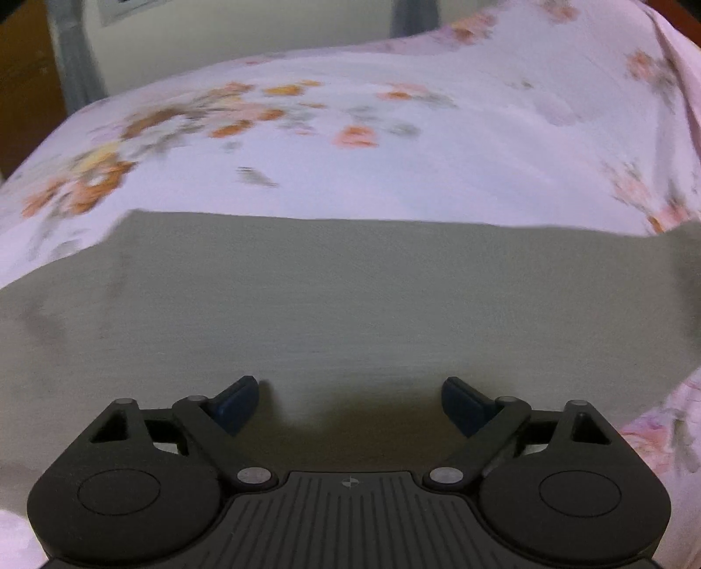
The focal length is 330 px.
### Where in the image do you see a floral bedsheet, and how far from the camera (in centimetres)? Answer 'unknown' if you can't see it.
332,174, 30 centimetres

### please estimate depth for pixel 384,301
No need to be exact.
approx. 19 centimetres

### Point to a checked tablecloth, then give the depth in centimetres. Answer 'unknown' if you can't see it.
unknown

